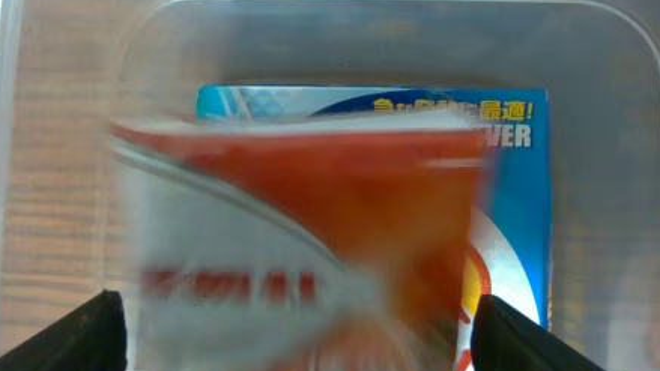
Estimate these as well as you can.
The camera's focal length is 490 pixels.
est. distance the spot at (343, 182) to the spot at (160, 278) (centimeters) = 4.2
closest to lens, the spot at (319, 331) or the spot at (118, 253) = spot at (319, 331)
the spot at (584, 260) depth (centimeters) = 17.1
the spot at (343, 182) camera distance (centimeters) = 10.1
